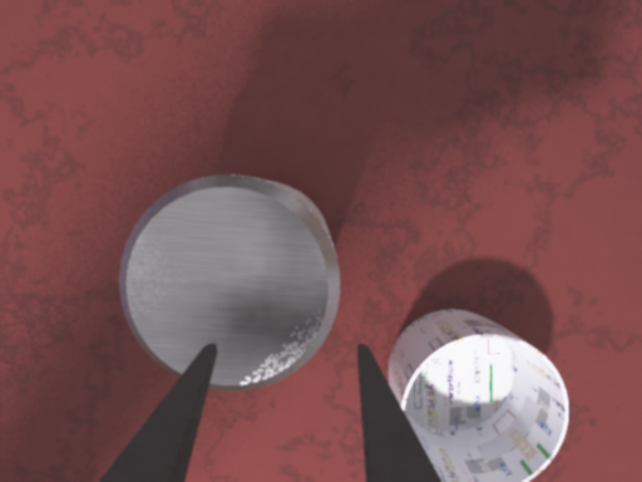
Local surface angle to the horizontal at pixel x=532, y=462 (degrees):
90
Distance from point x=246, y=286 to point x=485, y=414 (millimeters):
190
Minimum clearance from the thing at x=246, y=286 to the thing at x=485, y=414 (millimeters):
54
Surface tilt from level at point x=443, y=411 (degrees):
0
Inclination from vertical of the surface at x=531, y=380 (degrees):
3
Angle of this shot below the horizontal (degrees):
84
